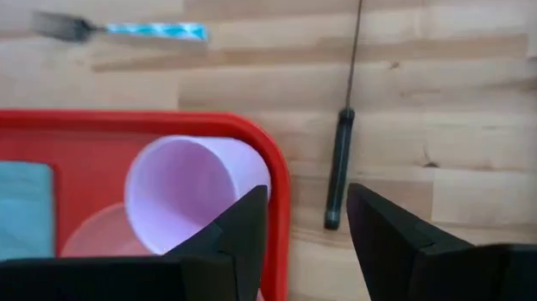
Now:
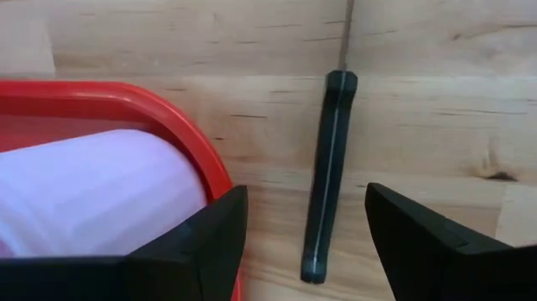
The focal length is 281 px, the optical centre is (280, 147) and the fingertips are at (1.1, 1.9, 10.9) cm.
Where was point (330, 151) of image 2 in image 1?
[341, 151]
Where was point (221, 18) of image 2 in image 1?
[280, 82]
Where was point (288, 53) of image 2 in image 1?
[317, 100]
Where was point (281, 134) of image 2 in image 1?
[313, 144]
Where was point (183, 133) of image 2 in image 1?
[264, 139]
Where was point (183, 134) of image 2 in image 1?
[264, 140]
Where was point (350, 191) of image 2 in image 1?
[353, 177]
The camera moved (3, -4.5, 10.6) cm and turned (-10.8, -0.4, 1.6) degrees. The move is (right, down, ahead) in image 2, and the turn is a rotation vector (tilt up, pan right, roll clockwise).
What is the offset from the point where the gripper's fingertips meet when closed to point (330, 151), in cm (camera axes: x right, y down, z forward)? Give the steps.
In image 1: (341, 151)
Lens distortion: small
With the camera's turn undone = (341, 151) rotated by (10.8, 0.4, -1.6) degrees = (343, 96)
Shift in y = 96 - 151 = -55 px
Pixels from centre = 96 - 147 = -51 px
Depth = (focal length * move down - pixels from centre * move ahead) / shift = (281 * (-4.5) - (-51) * 10.6) / (-55) = (-1264.5 - (-540.6)) / (-55) = -723.9 / (-55) = 13.2 cm
Right of the camera = (x - centre x) * depth / focal length = (330 - 280) * 13.2 / 281 = 2.3 cm
Down from the camera = (y - centre y) * depth / focal length = (151 - 147) * 13.2 / 281 = 0.2 cm
From the fingertips = (right, down, depth) - fingertips = (2.3, 0.2, 13.2) - (1.1, 1.9, 10.9) = (1.2, -1.7, 2.3) cm
Would closing now pinch that exact spot? no
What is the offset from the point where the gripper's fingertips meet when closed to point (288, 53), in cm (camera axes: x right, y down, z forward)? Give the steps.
In image 1: (317, 100)
Lens distortion: small
With the camera's turn undone = (317, 100) rotated by (10.8, 0.4, -1.6) degrees = (319, 42)
Shift in x = 319 - 288 = 31 px
Pixels from centre = 319 - 280 = 39 px
Depth = (focal length * move right - pixels from centre * move ahead) / shift = (281 * 3 - 39 * 10.6) / 31 = (843 - 413.4) / 31 = 429.6 / 31 = 13.9 cm
Right of the camera = (x - centre x) * depth / focal length = (288 - 280) * 13.9 / 281 = 0.4 cm
Down from the camera = (y - centre y) * depth / focal length = (53 - 147) * 13.9 / 281 = -4.6 cm
From the fingertips = (right, down, depth) - fingertips = (0.4, -4.6, 13.9) - (1.1, 1.9, 10.9) = (-0.7, -6.5, 3.0) cm
Would closing now pinch that exact spot? no
